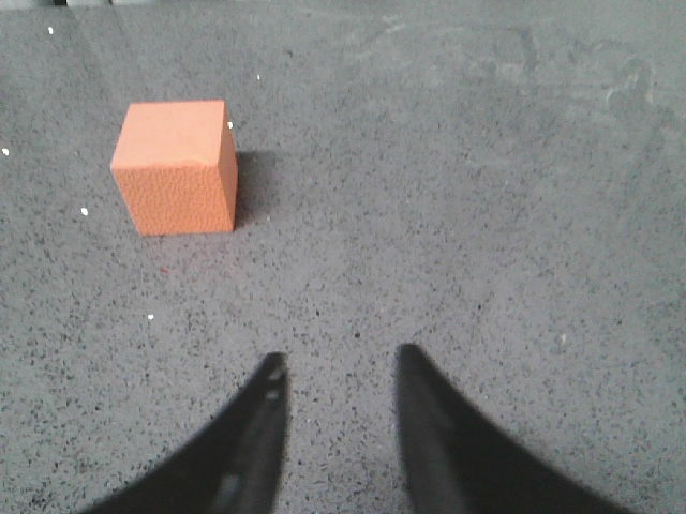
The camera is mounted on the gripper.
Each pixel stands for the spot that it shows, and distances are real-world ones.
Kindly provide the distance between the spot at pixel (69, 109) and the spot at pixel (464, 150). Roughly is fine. About 32 centimeters, straight-line.
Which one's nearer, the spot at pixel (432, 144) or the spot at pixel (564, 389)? The spot at pixel (564, 389) is nearer.
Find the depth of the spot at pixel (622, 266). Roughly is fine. That's 33 centimeters.
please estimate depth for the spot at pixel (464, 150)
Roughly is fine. Roughly 40 centimeters from the viewpoint.
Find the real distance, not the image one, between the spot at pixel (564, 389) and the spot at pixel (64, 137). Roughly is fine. The distance is about 39 centimeters.
